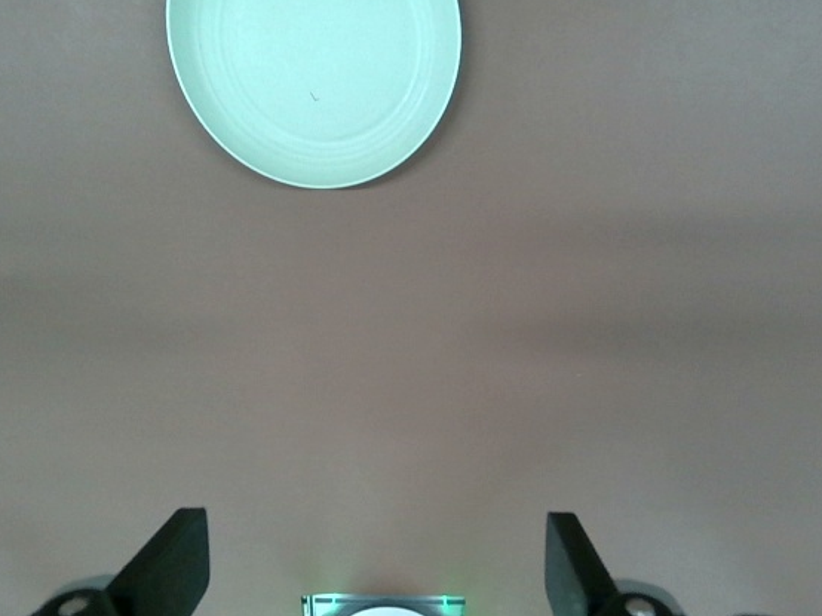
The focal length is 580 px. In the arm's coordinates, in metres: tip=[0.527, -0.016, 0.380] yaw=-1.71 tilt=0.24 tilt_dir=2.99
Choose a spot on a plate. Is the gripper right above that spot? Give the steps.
Plate: at (316, 64)
Spot straight below the gripper: (404, 235)
Offset right in the image ≈ -0.070 m
Offset up in the image ≈ 0.144 m
Image right, in the arm's axes = (cos(yaw), sin(yaw)) = (cos(-1.71), sin(-1.71)) = (-0.139, -0.990)
Image up, in the arm's axes = (-sin(yaw), cos(yaw)) = (0.990, -0.139)
Move = offset right · image right + offset up · image up = -0.070 · (-0.139, -0.990) + 0.144 · (0.990, -0.139) = (0.152, 0.049) m
New position = tip + move = (0.527, -0.016) + (0.152, 0.049) = (0.679, 0.033) m
Distance to move = √(0.152² + 0.049²) = 0.160 m
Lined up (within 0.02 m)? 0.160 ≥ 0.02, so no
